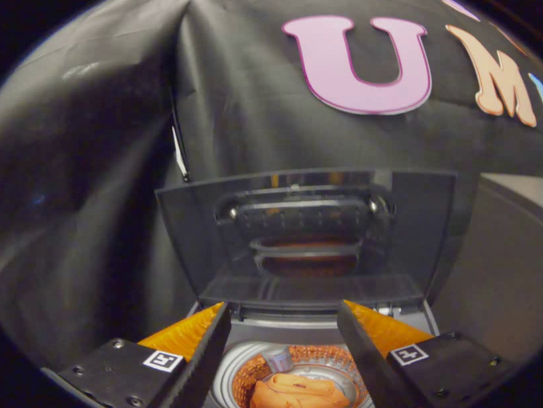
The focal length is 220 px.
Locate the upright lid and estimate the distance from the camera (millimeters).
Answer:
[307, 235], 250 millimeters

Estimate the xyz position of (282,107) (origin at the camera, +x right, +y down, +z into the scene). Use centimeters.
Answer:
(1.9, -23.2, 41.6)

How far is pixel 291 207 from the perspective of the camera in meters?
0.235

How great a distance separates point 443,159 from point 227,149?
485 mm

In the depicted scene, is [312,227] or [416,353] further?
[312,227]

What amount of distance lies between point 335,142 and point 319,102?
4.09 inches

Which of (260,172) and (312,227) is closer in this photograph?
(312,227)

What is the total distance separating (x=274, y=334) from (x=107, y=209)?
345 mm

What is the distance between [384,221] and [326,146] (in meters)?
0.266

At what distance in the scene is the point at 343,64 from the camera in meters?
0.339

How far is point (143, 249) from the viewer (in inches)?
14.12

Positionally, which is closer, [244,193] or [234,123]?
[244,193]

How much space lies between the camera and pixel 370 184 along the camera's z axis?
0.212 metres

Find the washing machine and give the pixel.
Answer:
(280, 368)

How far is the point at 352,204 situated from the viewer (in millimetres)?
215

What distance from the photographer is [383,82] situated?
0.335m

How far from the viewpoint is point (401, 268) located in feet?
0.811

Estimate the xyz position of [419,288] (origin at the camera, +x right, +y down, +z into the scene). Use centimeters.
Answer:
(22.0, 14.3, 24.8)

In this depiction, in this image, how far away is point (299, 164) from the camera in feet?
1.527
